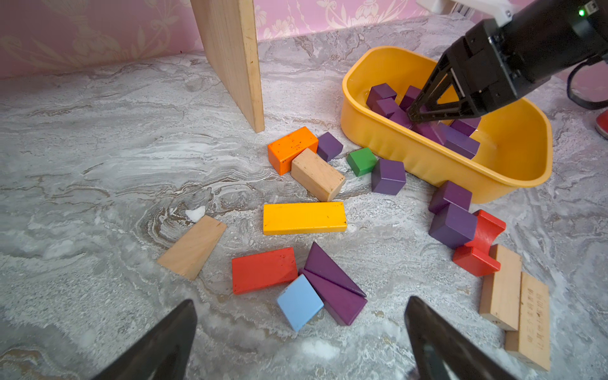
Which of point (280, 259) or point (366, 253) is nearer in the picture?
point (280, 259)

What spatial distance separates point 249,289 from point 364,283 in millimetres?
113

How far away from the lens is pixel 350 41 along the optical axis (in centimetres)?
45.7

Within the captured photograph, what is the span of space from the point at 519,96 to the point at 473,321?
0.194 metres

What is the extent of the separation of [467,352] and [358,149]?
0.262 metres

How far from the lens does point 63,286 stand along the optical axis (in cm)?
19.7

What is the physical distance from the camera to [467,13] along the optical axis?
597mm

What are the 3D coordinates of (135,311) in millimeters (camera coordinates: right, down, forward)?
(-149, 105, 191)

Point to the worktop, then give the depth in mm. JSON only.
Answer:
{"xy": [98, 148], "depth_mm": 276}

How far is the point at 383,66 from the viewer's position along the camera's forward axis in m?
0.342

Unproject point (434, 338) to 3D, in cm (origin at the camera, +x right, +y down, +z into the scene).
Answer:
(4.7, 5.0, 7.5)

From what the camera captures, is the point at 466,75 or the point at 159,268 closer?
the point at 466,75

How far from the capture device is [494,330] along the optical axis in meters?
0.203

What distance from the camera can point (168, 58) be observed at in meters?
0.382

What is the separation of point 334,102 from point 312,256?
9.92 inches

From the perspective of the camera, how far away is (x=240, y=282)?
0.195m

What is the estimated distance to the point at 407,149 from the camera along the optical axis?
254 mm

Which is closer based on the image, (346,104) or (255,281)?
(255,281)
